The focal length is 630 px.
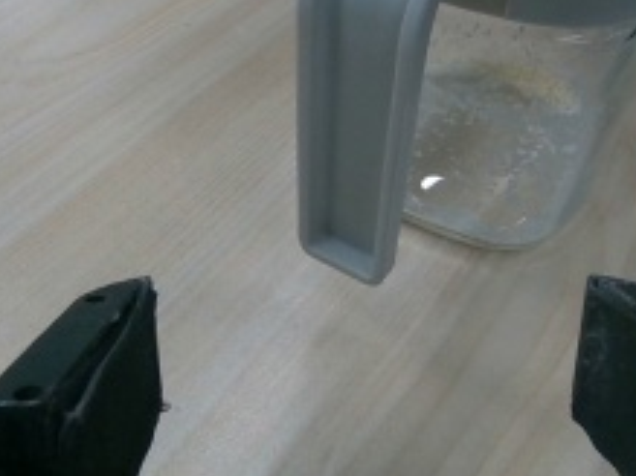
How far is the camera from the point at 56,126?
211 mm

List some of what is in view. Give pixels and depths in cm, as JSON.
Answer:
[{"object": "jar", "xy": [518, 126], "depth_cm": 14.5}, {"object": "hanging lid", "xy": [364, 82], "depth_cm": 10.9}]

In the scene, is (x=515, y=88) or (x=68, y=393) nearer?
(x=68, y=393)

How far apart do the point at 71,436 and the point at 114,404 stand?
11 mm

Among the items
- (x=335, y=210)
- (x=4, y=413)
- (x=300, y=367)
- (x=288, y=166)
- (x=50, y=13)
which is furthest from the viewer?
(x=50, y=13)

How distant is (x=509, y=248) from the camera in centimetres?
16.9

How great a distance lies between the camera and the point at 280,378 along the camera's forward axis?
0.15m

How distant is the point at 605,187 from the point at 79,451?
6.55 inches

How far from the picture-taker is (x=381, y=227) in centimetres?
12.5

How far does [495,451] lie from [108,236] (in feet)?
0.39

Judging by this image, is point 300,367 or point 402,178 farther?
point 300,367

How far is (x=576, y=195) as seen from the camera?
16.9 cm

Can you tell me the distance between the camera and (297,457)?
0.448 feet

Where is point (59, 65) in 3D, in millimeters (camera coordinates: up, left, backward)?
(63, 94, -233)

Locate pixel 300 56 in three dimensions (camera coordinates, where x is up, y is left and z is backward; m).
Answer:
(0.031, 0.003, -0.110)

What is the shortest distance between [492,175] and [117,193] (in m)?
0.11

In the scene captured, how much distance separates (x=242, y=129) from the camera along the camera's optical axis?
0.21 meters

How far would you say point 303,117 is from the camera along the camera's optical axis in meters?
0.12
